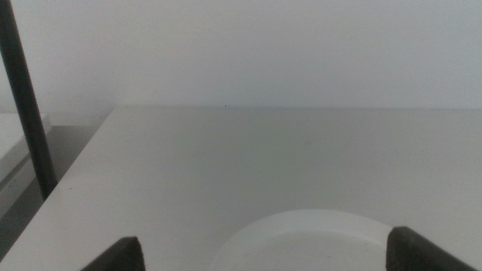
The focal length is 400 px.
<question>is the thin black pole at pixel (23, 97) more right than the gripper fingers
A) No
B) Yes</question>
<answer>A) No</answer>
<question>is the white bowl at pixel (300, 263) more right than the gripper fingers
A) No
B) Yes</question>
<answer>B) Yes</answer>
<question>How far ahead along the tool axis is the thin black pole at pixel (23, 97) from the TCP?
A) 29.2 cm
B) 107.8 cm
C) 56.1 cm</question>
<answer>A) 29.2 cm</answer>
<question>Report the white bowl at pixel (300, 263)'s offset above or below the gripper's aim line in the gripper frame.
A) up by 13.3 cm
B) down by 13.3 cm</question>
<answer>B) down by 13.3 cm</answer>
